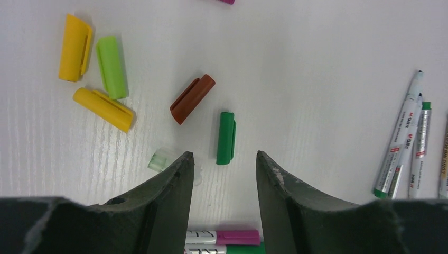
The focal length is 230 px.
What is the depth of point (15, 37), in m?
0.147
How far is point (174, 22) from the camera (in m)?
0.166
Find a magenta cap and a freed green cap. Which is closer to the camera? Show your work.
Magenta cap: at (241, 237), depth ≈ 19.6 cm
Freed green cap: at (109, 61), depth ≈ 15.4 cm
Comparison: 15.4 < 19.6
Answer: freed green cap
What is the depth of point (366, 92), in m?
0.212
